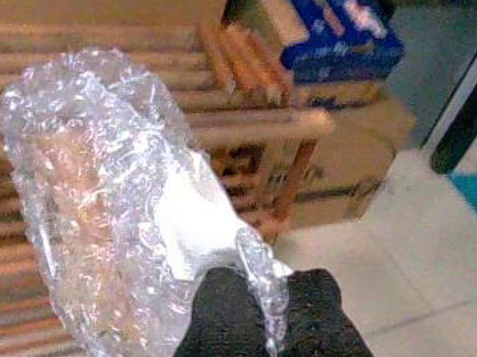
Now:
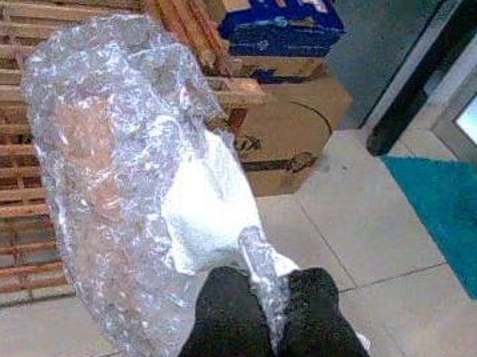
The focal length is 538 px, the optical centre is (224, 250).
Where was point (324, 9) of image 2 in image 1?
[382, 33]
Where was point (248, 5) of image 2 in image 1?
[307, 37]
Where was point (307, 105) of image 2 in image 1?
[369, 130]
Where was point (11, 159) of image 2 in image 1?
hidden
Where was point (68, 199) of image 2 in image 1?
moved
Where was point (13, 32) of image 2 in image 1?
hidden
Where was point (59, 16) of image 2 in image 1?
hidden
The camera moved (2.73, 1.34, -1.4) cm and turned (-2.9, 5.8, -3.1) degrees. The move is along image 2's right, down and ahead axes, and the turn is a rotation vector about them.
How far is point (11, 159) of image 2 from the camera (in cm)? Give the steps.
Match in image 1: hidden, so can't triangulate
Depth ~ 77.8 cm
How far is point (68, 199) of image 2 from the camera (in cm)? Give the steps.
Match in image 1: it moved, so can't triangulate
Depth ~ 12.7 cm
